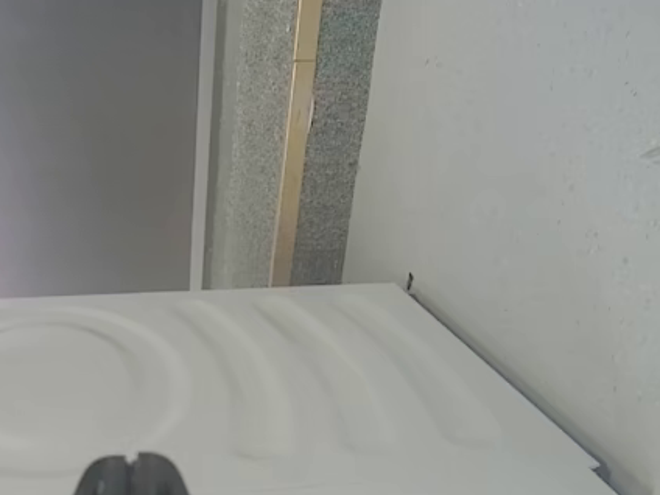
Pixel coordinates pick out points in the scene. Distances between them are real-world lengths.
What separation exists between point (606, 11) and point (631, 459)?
14.55 inches

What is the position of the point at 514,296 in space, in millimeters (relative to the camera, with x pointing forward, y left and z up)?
(829, -177, -52)

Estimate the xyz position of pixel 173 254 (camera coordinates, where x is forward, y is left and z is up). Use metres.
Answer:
(1.418, 0.288, -0.010)

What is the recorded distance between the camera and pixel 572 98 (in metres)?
0.771

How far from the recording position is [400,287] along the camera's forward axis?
1.044 metres

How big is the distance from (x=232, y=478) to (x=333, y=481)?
0.080 m

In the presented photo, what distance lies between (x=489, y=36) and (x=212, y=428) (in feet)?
1.673

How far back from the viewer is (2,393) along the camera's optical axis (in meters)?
0.642

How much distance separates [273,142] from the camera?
115.2 cm

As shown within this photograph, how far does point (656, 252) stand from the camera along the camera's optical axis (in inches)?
26.40

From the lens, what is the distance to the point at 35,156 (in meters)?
1.275

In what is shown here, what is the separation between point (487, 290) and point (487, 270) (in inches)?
0.84

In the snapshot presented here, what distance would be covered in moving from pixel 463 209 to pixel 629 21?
10.51 inches

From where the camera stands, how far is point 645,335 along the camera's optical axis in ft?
2.219

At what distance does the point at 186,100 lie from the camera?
1351mm

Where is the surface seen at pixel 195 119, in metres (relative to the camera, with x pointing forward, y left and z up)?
(1.367, 0.236, 0.225)

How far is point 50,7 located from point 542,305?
2.930 ft

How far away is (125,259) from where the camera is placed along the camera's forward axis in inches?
54.60
